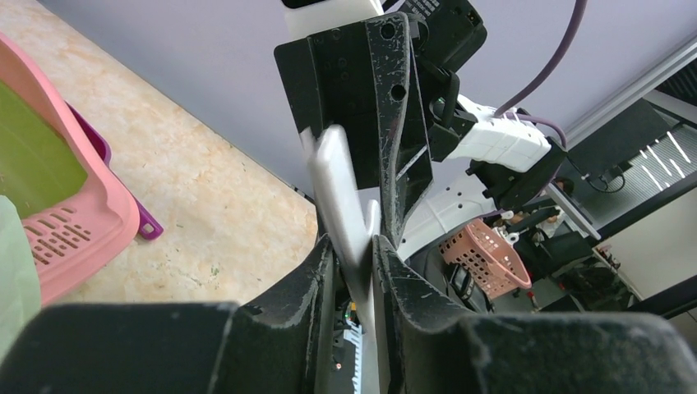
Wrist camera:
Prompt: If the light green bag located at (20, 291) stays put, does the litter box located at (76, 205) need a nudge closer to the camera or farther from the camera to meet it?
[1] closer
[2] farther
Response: [1] closer

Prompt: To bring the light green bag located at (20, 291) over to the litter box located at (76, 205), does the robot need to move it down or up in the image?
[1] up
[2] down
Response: [1] up

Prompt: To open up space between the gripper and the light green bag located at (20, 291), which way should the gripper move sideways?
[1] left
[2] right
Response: [2] right

